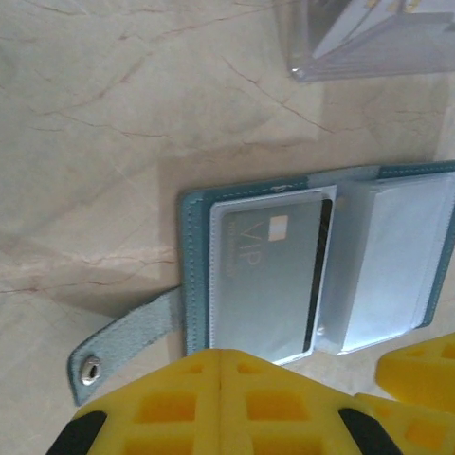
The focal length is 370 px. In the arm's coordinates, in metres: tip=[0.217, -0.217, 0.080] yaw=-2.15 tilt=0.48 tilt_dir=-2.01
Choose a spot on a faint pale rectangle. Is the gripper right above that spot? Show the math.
Faint pale rectangle: pixel (278, 223)
Going straight down, the gripper lands at: (144, 264)
Error right in the picture ≈ 0.054 m
Error up in the picture ≈ 0.011 m
Picture right, in the arm's axes = (cos(yaw), sin(yaw)) = (cos(-2.15), sin(-2.15)) = (-0.547, -0.837)
Picture up, in the arm's axes = (-sin(yaw), cos(yaw)) = (0.837, -0.547)
Move = error right * picture right + error up * picture up = 0.054 * (-0.547, -0.837) + 0.011 * (0.837, -0.547) = (-0.020, -0.051) m
New position = tip + move = (0.217, -0.217) + (-0.020, -0.051) = (0.197, -0.268) m
Length of the move = sqrt((-0.020)^2 + (-0.051)^2) = 0.055 m
Lined up (within 0.02 m)? 0.055 >= 0.02, so no
